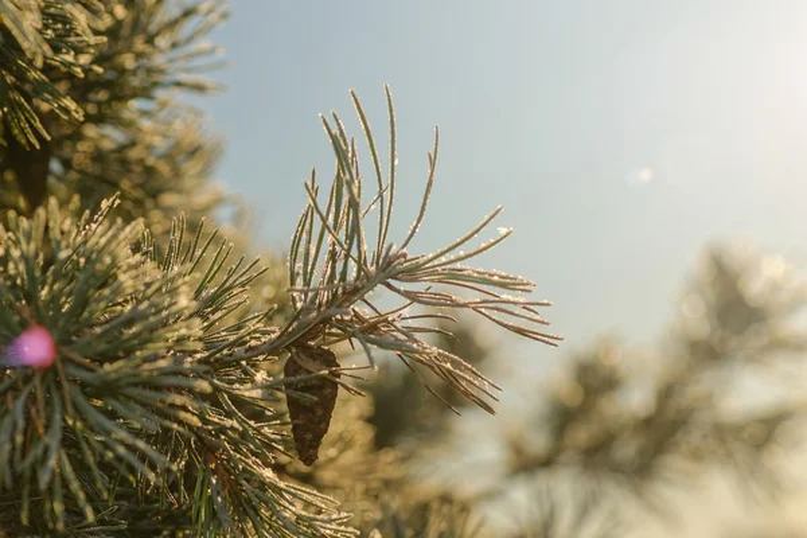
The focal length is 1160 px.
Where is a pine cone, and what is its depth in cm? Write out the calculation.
Pixel: (311, 410)
Opposite edges: (308, 464), (314, 347)
Size in the image = sqrt((314 - 308)^2 + (464 - 347)^2) = 117 px
Actual size ≈ 4.4 cm
Distance = focal length * actual size / size in the image = 1160 * 4.4 / 117 = 43.6 cm
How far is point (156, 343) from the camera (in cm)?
39.0
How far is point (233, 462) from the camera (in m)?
0.441
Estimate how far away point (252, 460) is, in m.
0.448
